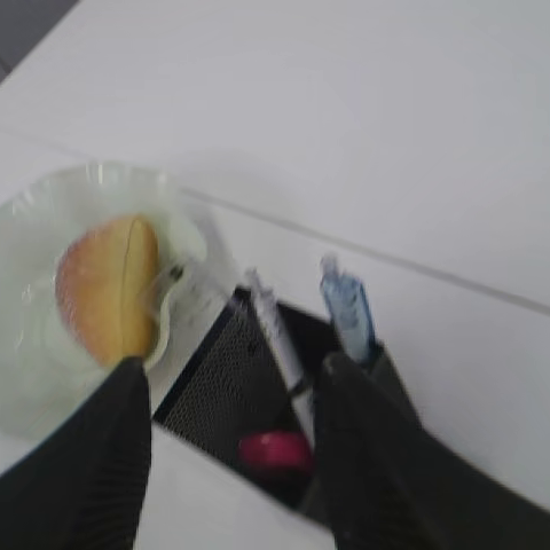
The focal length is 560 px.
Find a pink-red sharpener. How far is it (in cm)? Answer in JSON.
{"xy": [277, 449], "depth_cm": 26.8}
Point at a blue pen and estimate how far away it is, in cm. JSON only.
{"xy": [346, 307], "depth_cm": 19.0}
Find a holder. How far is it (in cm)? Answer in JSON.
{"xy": [244, 390], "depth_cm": 27.6}
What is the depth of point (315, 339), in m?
0.247
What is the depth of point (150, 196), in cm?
40.6
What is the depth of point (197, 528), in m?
0.306
